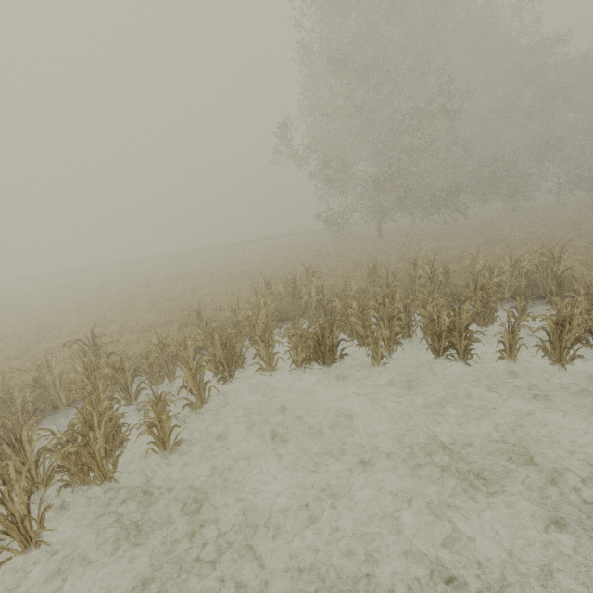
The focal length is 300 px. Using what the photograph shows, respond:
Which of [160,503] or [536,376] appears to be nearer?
[160,503]

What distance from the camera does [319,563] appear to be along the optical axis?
407 centimetres

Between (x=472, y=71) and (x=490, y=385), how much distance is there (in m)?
26.9

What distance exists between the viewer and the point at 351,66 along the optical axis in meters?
17.1

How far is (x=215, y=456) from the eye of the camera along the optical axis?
20.0 ft

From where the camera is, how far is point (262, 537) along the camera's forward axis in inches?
177

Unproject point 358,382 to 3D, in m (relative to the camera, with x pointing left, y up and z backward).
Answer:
(-1.62, -2.25, -7.80)

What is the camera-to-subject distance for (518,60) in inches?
832

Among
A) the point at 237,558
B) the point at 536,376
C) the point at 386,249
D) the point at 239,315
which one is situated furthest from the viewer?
the point at 386,249

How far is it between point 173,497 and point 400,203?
2156cm

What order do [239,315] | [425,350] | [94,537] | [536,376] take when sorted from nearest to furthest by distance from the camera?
1. [94,537]
2. [536,376]
3. [425,350]
4. [239,315]

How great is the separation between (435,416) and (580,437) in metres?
2.31

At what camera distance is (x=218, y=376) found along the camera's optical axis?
27.1 feet

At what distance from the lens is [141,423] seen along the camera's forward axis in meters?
5.39

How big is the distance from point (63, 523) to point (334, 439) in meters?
4.96

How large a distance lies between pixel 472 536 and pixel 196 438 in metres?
5.27

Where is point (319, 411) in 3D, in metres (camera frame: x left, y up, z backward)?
(-0.54, -2.72, -7.00)

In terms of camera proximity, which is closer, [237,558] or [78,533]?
[237,558]

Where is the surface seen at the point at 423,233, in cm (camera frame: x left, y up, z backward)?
(-1051, 516, -2445)

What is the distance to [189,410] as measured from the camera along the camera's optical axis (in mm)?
7461

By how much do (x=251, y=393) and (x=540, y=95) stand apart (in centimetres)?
2739

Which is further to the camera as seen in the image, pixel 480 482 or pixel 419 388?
pixel 419 388

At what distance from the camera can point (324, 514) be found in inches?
185
